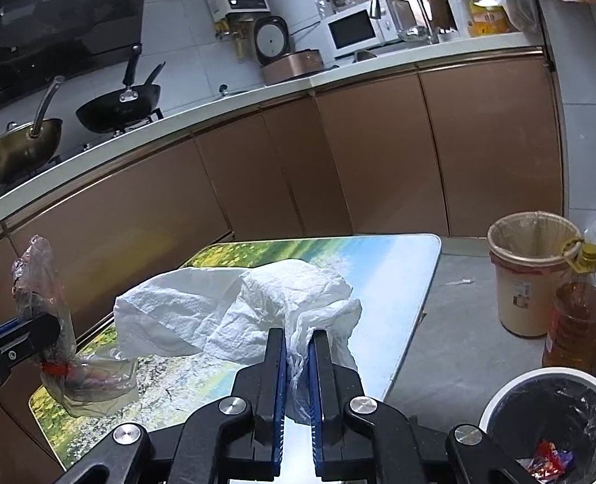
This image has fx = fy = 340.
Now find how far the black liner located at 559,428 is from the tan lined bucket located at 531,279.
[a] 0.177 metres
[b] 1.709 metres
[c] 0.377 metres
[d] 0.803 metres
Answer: [c]
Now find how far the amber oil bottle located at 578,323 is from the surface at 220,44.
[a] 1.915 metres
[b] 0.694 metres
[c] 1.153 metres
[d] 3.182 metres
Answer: [a]
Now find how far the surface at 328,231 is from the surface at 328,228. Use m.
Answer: 0.011 metres
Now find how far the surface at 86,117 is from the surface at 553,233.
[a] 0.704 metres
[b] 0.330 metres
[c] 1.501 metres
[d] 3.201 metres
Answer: [c]
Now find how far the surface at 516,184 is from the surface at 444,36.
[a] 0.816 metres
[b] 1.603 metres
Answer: [a]
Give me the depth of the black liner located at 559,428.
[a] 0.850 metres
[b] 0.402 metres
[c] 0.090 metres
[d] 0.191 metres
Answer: [b]
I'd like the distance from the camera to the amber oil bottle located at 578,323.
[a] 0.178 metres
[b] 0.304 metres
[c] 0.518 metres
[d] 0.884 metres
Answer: [c]
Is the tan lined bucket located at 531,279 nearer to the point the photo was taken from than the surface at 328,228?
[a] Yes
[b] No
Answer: [a]
